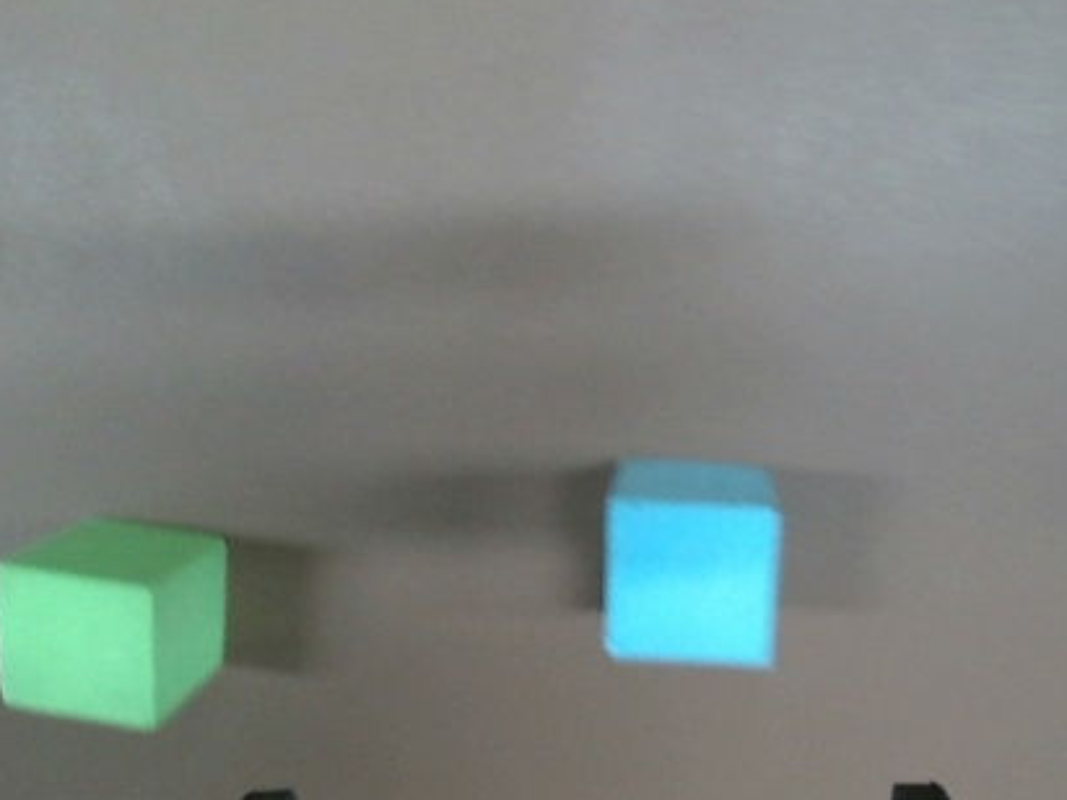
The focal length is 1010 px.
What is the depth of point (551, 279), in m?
0.40
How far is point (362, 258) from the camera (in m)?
0.40
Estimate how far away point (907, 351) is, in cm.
39.5
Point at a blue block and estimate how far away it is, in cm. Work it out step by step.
Pixel: (691, 525)
Endpoints: (608, 559), (777, 566)
Size in the image = sqrt((777 - 608)**2 + (566 - 559)**2) = 169 px
Actual size ~ 5.9 cm
Distance from the camera = focal length * actual size / size in the image = 1010 * 5.9 / 169 = 35.3 cm
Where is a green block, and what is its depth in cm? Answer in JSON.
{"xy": [107, 609], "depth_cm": 37.1}
